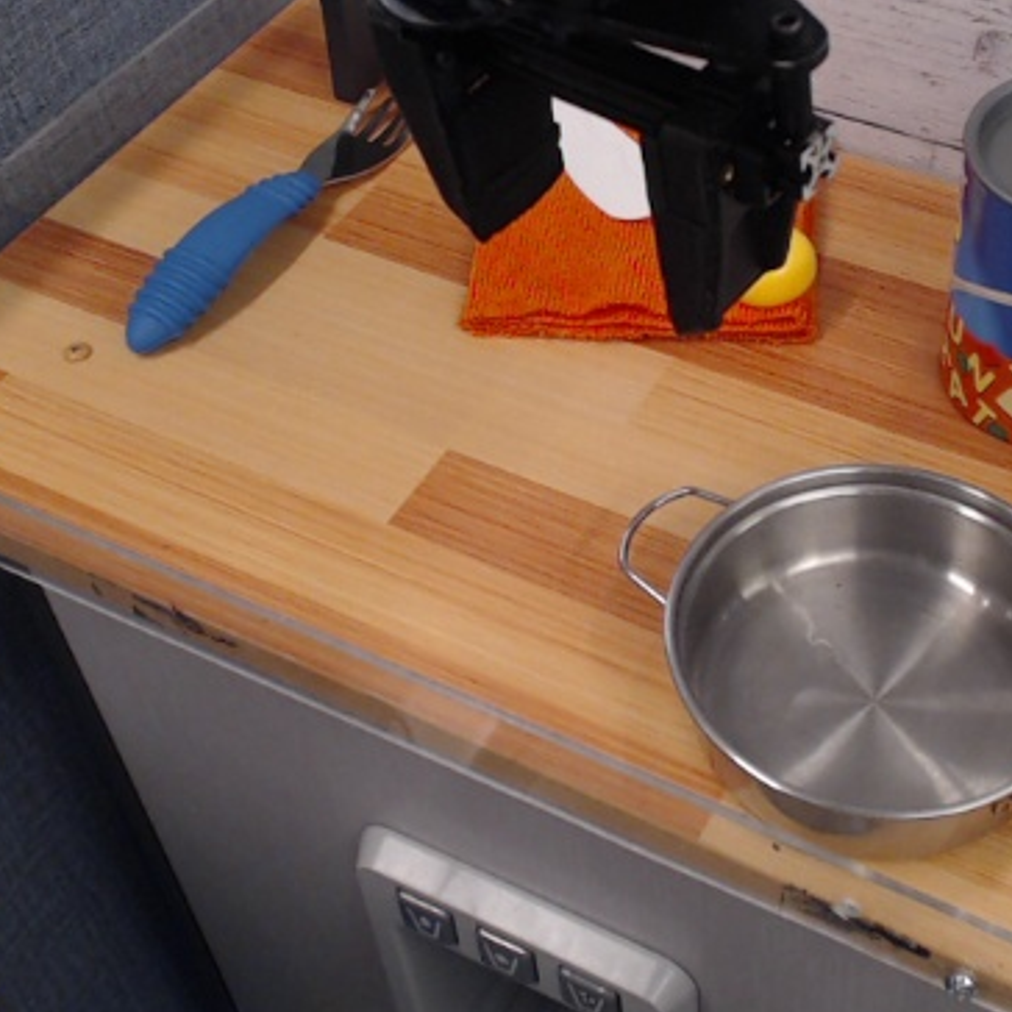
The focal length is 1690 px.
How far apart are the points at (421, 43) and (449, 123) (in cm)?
1.9
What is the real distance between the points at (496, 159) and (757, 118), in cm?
7.4
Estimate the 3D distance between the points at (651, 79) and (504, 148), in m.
0.054
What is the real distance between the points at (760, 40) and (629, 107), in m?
0.036
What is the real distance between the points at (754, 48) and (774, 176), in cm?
2.5
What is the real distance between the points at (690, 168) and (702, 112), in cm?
0.9
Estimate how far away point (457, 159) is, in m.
0.319
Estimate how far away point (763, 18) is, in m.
0.261
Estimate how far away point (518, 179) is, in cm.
33.6
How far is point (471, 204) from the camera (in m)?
0.327
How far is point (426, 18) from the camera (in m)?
0.302
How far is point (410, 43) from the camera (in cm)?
29.9
